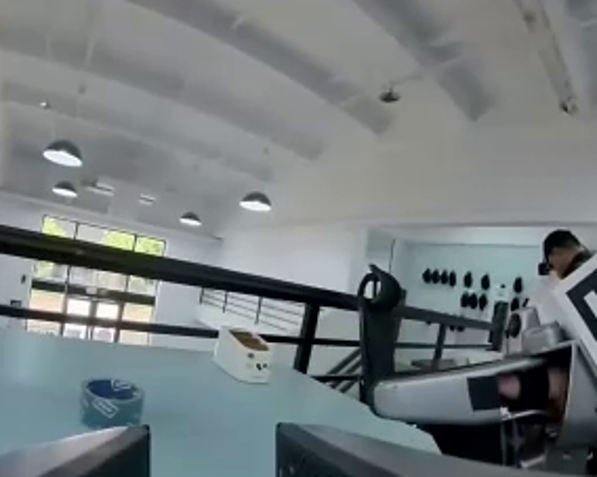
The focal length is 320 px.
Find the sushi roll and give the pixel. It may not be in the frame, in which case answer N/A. N/A
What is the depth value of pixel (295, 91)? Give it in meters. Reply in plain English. Pixel (295, 91) sits about 4.5 meters away.
